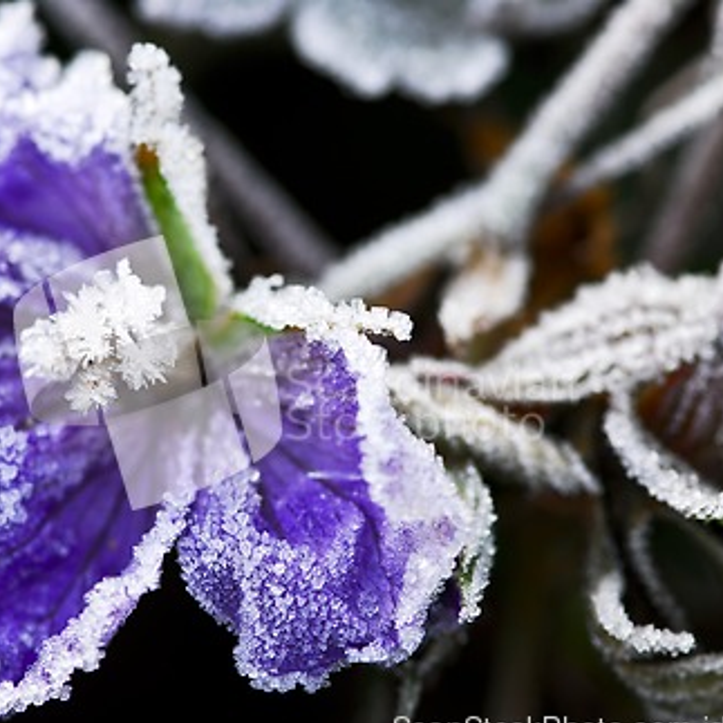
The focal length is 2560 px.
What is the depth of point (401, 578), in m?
0.127
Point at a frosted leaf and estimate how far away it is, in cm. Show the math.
Position in the image: (596, 341)
Endpoints: (419, 374), (710, 303)
Size in the image = sqrt((710 - 419)**2 + (374 - 303)**2) = 300 px
Physical size ~ 1.6 cm
Distance from the camera = focal length * physical size / size in the image = 2560 * 1.6 / 300 = 13.7 cm
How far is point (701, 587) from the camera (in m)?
0.167
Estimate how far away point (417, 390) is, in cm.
13.4
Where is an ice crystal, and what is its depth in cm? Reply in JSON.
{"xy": [101, 339], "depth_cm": 13.3}
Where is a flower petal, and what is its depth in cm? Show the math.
Position in the image: (327, 524)
Endpoints: (292, 686), (363, 341)
Size in the image = sqrt((363 - 292)**2 + (686 - 341)**2) = 352 px
Physical size ~ 1.8 cm
Distance from the camera = focal length * physical size / size in the image = 2560 * 1.8 / 352 = 13.1 cm
